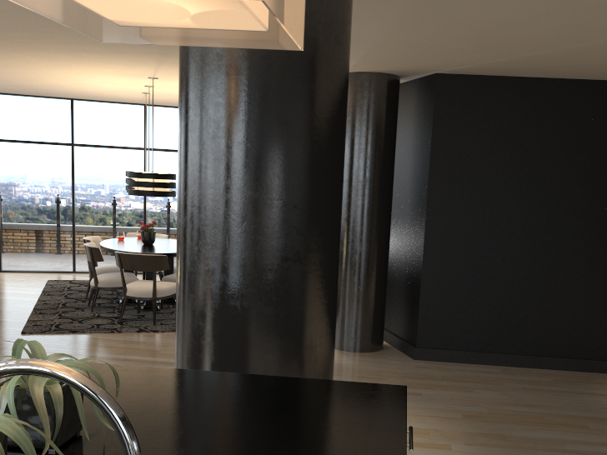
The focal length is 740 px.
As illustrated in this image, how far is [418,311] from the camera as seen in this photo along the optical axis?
7.13m

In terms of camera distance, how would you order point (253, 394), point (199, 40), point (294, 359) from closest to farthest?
point (199, 40) < point (253, 394) < point (294, 359)

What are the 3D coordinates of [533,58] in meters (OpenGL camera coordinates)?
(1.82, 1.33, -5.93)

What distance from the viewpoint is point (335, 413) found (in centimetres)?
202

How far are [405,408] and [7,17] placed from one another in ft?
15.4

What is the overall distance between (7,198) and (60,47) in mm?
5692

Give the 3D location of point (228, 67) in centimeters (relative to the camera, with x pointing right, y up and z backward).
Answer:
(-32, 69, -331)

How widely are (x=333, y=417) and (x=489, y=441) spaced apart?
326 centimetres

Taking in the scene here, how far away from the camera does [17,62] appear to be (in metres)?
8.08

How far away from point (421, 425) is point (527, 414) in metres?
0.95

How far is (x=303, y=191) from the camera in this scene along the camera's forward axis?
11.4ft

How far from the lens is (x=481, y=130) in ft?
22.8

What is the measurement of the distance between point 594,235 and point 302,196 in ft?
14.3

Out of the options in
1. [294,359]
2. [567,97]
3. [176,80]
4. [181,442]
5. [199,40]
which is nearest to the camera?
[181,442]

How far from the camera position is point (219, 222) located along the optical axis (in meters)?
3.36

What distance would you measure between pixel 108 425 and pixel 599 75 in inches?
236

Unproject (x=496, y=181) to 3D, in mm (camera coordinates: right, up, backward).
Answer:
(1819, 434, -6941)

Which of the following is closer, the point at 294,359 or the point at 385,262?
the point at 294,359

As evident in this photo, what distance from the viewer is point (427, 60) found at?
20.7ft

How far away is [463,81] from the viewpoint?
6933 millimetres

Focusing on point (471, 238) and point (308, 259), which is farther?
point (471, 238)

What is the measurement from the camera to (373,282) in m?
7.32

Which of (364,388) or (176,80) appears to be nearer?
(364,388)
